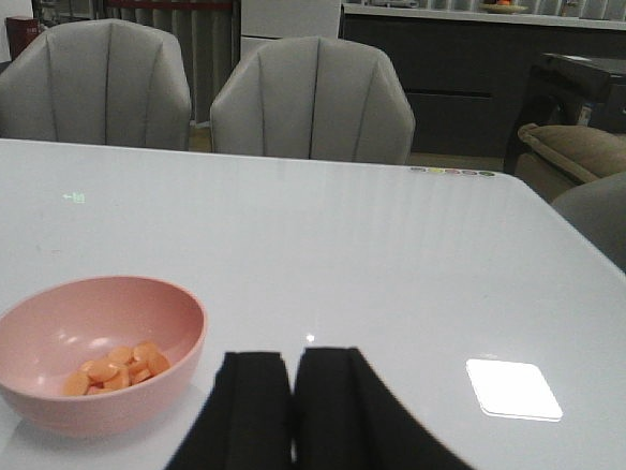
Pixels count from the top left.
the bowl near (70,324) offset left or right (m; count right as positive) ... -0.152
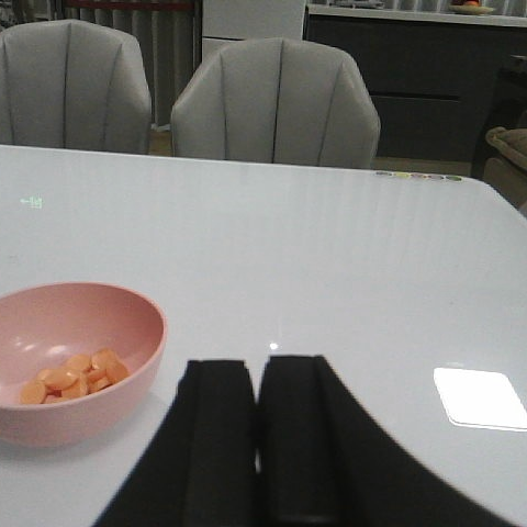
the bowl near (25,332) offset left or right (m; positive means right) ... -0.153
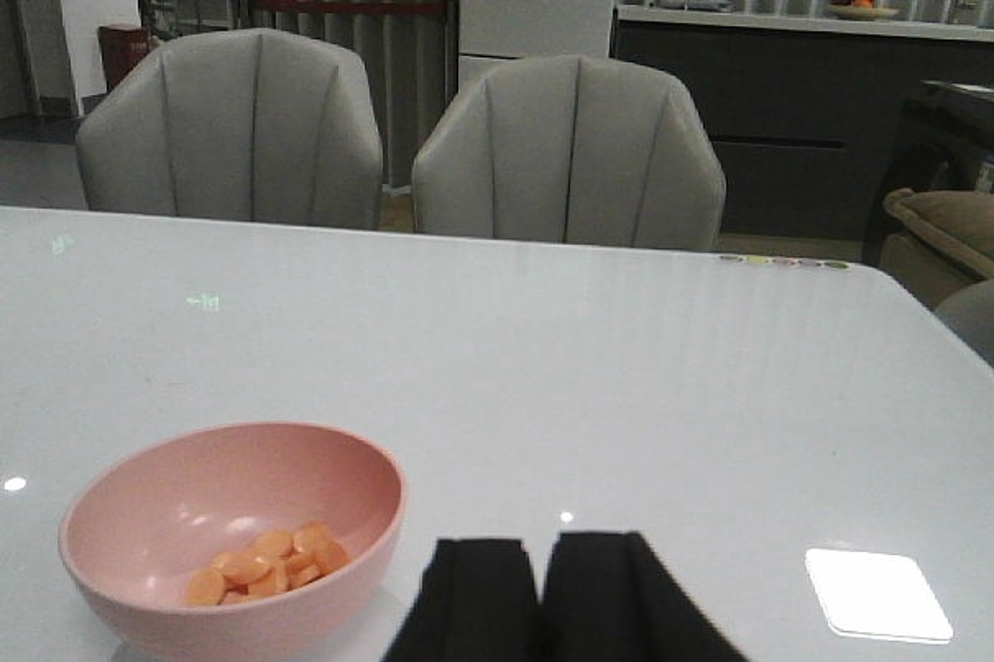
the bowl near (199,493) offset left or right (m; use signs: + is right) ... -0.152
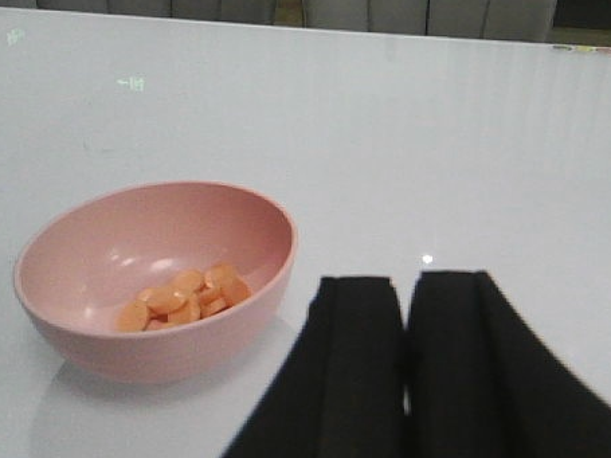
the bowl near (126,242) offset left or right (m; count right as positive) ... -0.152
